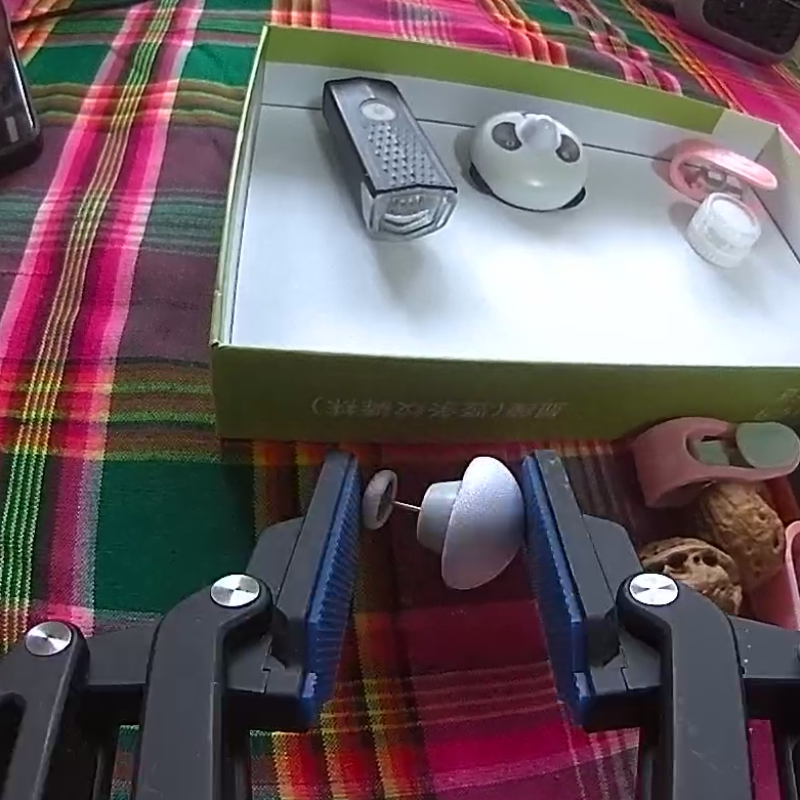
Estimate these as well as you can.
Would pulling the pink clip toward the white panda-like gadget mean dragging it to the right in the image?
No
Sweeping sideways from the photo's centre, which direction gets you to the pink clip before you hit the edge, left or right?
Right
